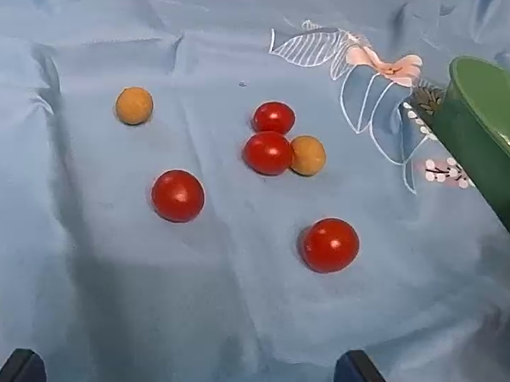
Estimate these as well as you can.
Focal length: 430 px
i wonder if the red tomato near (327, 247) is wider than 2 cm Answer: Yes
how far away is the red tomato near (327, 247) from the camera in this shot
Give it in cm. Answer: 22.2
